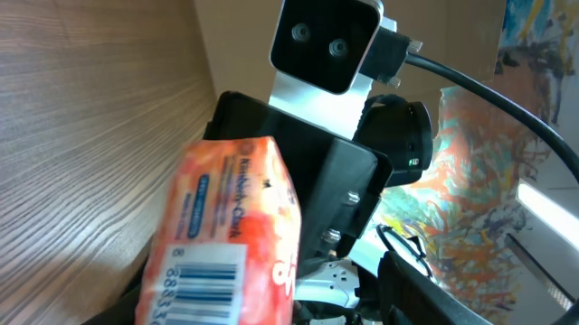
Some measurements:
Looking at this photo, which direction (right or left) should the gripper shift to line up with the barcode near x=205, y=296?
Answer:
Left
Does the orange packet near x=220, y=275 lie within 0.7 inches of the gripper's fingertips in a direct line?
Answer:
No
